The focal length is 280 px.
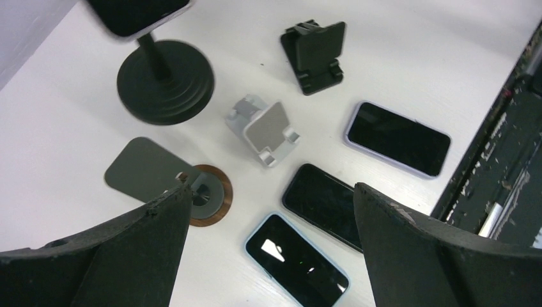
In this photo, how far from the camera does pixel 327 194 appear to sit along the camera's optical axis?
405mm

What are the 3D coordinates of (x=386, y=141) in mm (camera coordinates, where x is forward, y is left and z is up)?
(415, -167, 20)

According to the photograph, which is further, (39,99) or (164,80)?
(39,99)

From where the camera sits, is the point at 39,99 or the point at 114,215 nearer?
the point at 114,215

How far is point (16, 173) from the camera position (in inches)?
17.42

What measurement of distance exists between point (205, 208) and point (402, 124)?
322mm

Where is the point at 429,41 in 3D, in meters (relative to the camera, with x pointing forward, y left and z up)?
(0.451, -0.253, 0.185)

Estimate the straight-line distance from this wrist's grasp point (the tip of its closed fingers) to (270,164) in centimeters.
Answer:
26.5

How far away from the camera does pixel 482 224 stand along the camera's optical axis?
15.52 inches

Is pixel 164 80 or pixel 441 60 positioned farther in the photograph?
pixel 441 60

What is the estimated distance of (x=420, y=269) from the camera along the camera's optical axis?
0.263ft

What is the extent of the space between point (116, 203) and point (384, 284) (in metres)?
0.43

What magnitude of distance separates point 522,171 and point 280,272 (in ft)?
1.26

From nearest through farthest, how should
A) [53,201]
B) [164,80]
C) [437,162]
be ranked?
1. [164,80]
2. [437,162]
3. [53,201]

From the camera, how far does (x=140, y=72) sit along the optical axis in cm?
30.6

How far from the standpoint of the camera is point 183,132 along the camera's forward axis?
1.450ft

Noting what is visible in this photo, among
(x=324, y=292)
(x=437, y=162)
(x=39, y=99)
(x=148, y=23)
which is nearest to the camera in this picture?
(x=148, y=23)

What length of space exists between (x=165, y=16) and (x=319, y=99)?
0.28 metres

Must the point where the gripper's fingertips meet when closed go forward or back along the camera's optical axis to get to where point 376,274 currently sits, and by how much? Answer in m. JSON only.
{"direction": "back", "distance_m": 0.035}

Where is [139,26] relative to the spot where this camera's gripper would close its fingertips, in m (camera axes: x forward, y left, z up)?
(0.050, 0.097, 0.111)

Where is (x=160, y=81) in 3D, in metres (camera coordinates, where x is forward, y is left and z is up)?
(0.306, 0.128, 0.081)

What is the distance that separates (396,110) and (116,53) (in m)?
0.48

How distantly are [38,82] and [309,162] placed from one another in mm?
482

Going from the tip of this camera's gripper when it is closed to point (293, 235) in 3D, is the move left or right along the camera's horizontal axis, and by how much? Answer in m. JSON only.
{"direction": "right", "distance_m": 0.027}

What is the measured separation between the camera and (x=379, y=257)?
0.365ft

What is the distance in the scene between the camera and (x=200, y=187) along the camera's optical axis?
0.41 metres

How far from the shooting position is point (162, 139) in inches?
17.38
